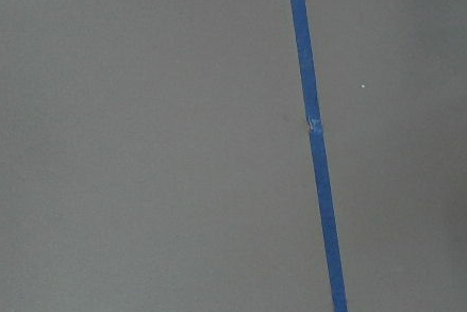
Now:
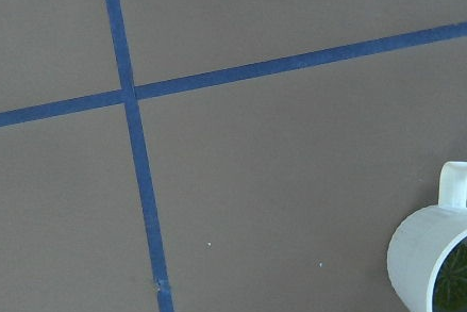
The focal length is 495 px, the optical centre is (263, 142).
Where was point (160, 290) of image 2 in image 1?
[312, 129]
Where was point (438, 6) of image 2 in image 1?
out of view
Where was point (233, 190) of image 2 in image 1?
[389, 33]
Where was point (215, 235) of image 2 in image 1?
[369, 78]
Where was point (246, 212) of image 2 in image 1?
[401, 56]
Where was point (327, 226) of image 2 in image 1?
out of view
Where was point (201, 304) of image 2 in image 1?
[352, 144]
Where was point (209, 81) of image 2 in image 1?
out of view
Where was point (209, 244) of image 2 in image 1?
[362, 86]
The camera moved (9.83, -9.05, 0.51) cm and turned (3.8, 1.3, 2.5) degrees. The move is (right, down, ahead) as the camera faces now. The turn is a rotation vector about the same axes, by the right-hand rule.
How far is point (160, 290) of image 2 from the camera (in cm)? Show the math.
Same point in image 1: (312, 129)
Lens distortion: small
Corrected for the turn = (312, 129) rotated by (-3.8, -1.3, -2.5) degrees = (301, 160)
Parallax in x = 301 - 160 = 141 px
Pixels from centre = 301 - 263 = 38 px
Depth = (focal length * move right - pixels from centre * move ahead) / parallax = (495 * 9.83 - 38 * 0.51) / 141 = (4865.85 - 19.38) / 141 = 4846.47 / 141 = 34.4 cm
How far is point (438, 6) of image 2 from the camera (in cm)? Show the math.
Same point in image 1: out of view, so can't triangulate
Estimated depth: about 35.1 cm
